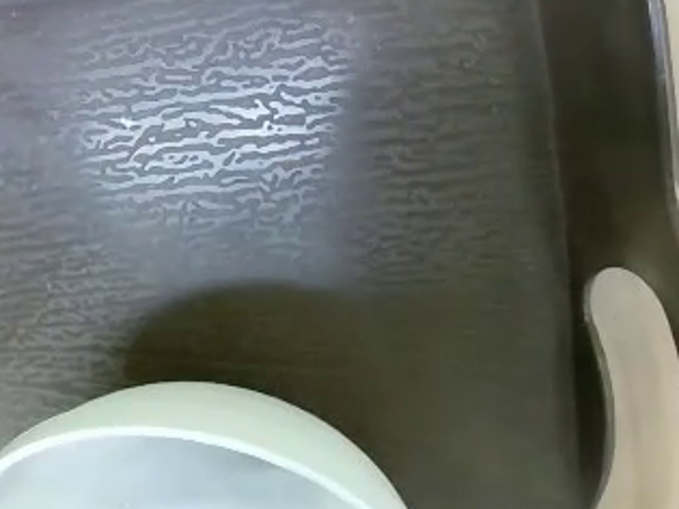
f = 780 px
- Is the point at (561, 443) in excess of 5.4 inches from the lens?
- Yes.
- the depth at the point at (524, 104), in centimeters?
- It's roughly 16.2 centimeters from the lens.
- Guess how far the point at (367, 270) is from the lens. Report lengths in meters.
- Its depth is about 0.177 meters.
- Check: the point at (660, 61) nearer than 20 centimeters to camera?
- Yes.
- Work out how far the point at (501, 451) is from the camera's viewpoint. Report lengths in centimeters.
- That's 19.2 centimeters.
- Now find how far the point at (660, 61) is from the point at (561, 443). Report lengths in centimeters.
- My estimate is 10.1 centimeters.
